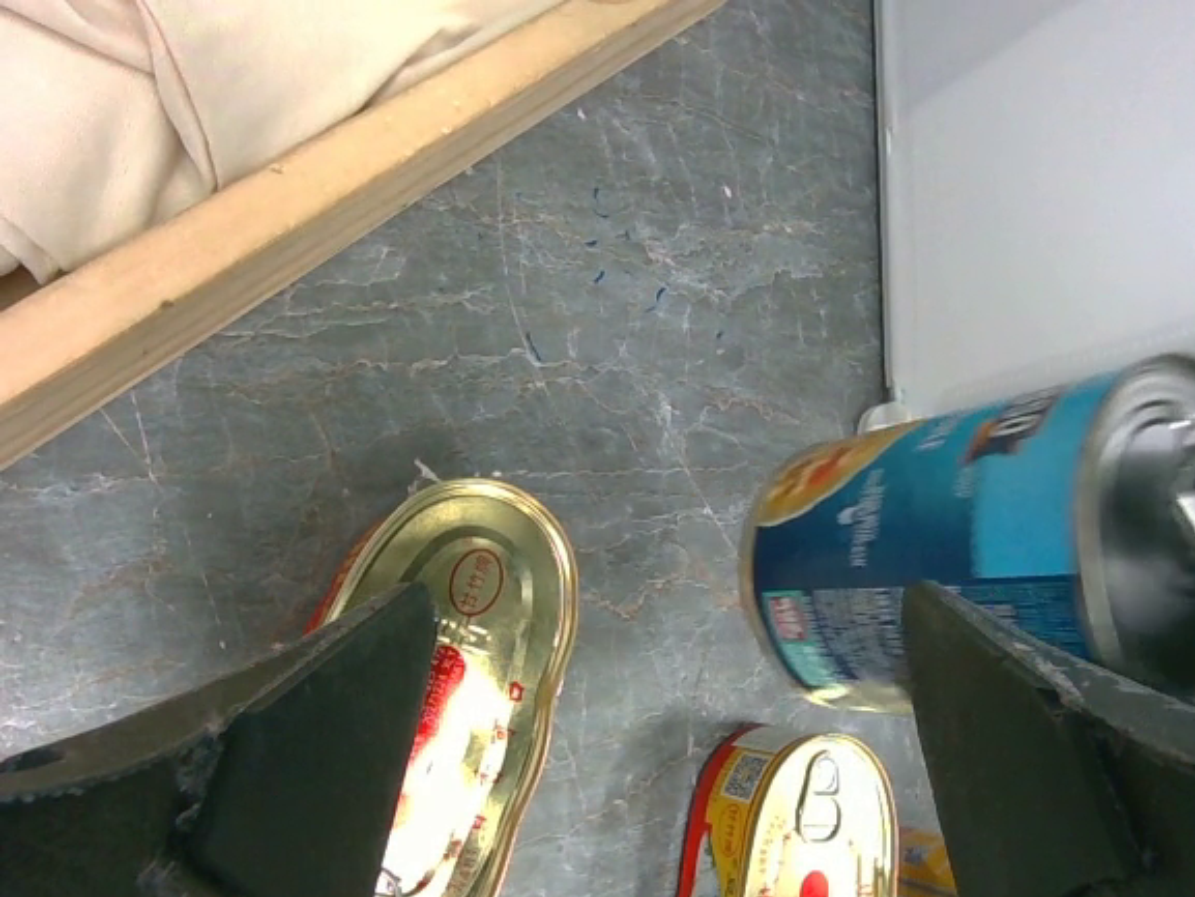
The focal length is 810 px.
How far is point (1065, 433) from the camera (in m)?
0.157
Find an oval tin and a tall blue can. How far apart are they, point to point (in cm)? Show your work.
Oval tin: pixel (790, 854), depth: about 28.1 cm
Tall blue can: pixel (1115, 512), depth: about 15.4 cm
Gap across the image: about 13.0 cm
Depth gap = 28.1 - 15.4 = 12.7 cm
Total distance = sqrt(gap across the image^2 + depth gap^2) = sqrt(13.0^2 + 12.7^2) = 18.2 cm
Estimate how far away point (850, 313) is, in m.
0.390
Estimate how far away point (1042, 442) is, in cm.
16.1
